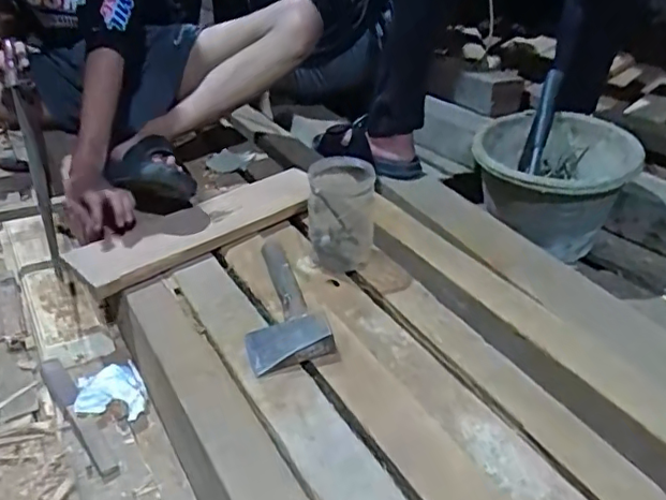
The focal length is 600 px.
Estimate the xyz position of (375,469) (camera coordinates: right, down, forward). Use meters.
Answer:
(0.043, 0.221, 0.606)

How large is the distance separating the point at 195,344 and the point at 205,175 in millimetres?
491

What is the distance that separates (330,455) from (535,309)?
15.34 inches

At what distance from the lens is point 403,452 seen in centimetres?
64.1

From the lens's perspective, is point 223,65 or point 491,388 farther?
point 223,65

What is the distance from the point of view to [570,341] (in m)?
0.806

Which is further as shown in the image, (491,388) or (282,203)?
(282,203)

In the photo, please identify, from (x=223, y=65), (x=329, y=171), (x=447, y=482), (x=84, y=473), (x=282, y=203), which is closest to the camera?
(x=447, y=482)

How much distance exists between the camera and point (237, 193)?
1048 mm

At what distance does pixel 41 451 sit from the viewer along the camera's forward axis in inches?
29.92

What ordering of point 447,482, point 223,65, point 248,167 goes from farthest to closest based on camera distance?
point 248,167
point 223,65
point 447,482

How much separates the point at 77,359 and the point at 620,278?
0.933 metres

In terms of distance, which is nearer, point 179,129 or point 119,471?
point 119,471

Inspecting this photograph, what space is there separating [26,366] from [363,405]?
20.70 inches

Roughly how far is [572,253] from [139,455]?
81.8 centimetres

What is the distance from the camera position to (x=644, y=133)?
146.9 centimetres

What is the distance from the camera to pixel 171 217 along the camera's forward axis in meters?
1.014

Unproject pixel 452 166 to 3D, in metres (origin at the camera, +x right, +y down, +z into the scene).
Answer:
(0.297, -0.208, 1.518)

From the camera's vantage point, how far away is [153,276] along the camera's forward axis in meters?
0.867

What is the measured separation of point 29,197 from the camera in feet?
4.134

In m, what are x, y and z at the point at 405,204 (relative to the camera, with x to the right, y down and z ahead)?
(0.143, -0.090, 1.193)

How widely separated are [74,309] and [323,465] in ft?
1.843

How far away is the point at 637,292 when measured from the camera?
1072 millimetres
